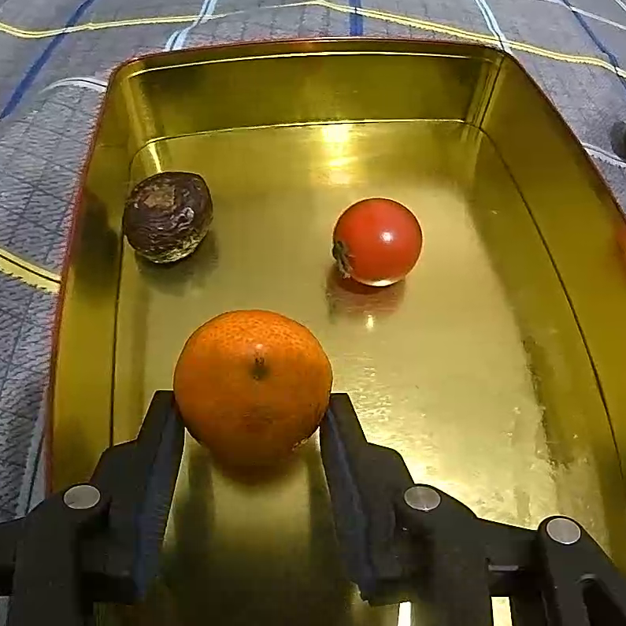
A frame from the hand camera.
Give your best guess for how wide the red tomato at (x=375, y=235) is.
1.2 in
